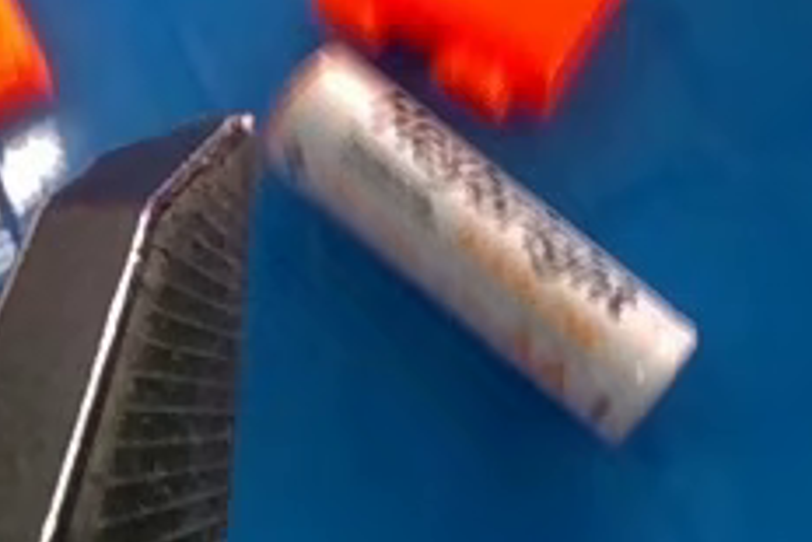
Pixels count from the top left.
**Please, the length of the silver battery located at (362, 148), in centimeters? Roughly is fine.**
5 centimetres

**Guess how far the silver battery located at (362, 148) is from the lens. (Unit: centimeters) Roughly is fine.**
13 centimetres

